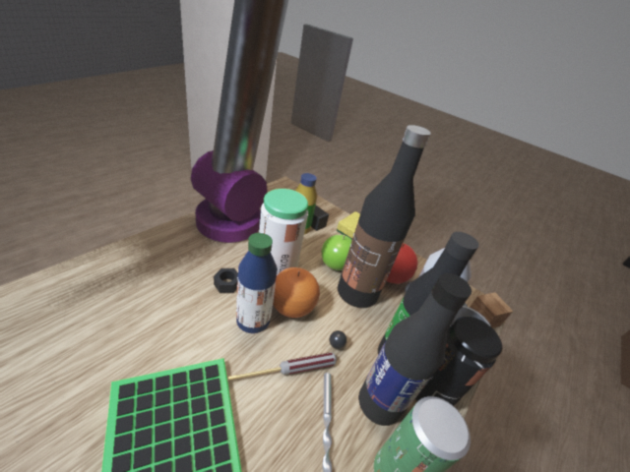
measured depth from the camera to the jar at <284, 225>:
19 inches
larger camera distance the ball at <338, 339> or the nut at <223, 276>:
the nut
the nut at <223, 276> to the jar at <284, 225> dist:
6 inches
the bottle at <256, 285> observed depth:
17 inches
